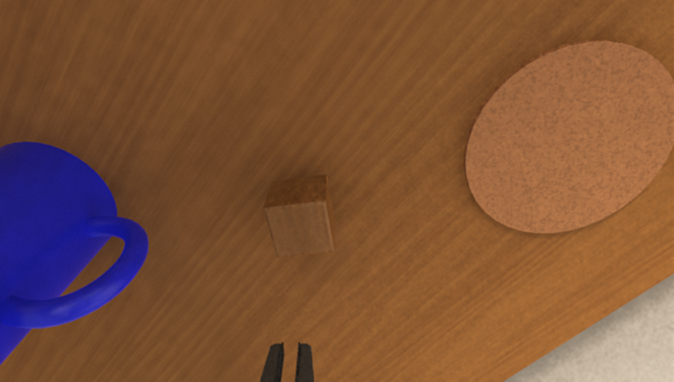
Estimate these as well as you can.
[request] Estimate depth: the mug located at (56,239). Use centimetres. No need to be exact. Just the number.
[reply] 17
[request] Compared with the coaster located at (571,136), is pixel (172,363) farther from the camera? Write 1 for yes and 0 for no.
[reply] 1
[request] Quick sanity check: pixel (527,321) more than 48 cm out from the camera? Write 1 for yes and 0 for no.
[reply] 0
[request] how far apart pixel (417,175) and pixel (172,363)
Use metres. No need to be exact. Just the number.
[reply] 0.22
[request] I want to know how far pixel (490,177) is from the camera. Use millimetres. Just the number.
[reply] 201
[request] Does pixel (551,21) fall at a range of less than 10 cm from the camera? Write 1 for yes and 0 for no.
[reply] 0
